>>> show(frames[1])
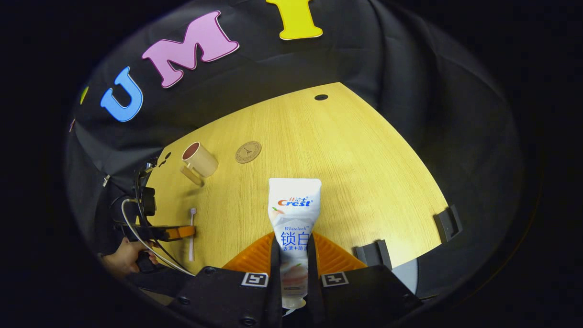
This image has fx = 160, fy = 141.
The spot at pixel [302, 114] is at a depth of 51 centimetres.
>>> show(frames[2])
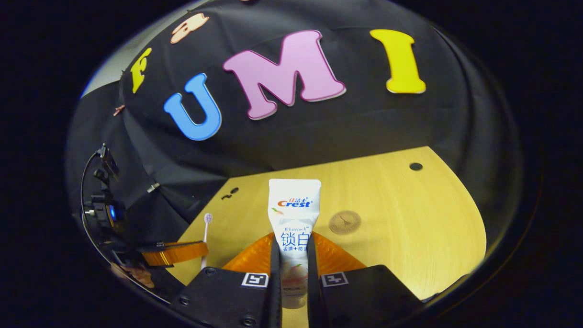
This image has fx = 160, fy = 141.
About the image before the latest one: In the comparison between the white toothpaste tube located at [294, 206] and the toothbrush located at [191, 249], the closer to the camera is the white toothpaste tube.
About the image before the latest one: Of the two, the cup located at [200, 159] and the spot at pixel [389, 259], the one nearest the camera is the spot at pixel [389, 259].
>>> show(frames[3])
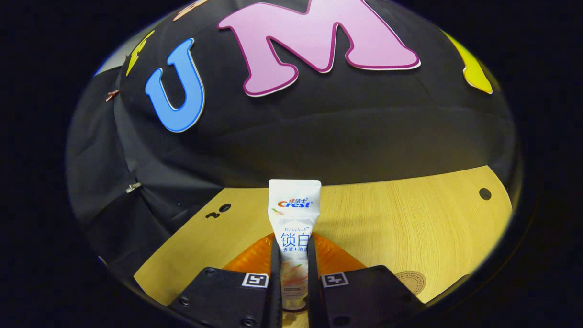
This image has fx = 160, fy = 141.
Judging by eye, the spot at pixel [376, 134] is 29 centimetres from the camera.
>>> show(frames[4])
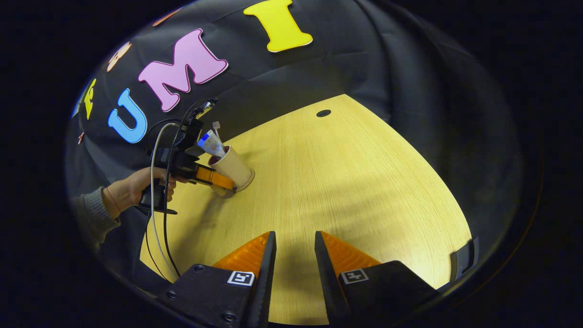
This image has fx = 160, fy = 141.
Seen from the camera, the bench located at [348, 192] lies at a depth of 24 centimetres.
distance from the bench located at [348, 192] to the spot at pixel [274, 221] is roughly 14 centimetres
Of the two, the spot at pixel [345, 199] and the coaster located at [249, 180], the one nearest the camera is the spot at pixel [345, 199].
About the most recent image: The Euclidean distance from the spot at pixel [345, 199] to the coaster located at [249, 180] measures 25 centimetres.
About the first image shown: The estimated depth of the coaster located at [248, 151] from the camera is 46 centimetres.
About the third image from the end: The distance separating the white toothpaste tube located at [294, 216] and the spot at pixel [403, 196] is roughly 41 centimetres.
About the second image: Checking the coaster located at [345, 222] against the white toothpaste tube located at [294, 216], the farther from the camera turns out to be the coaster.
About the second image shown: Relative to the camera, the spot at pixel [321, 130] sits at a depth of 57 centimetres.
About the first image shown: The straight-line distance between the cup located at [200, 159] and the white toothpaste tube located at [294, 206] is 39 centimetres.
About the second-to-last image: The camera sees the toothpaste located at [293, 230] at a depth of 12 centimetres.
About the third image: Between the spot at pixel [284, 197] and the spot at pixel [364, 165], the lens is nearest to the spot at pixel [284, 197].
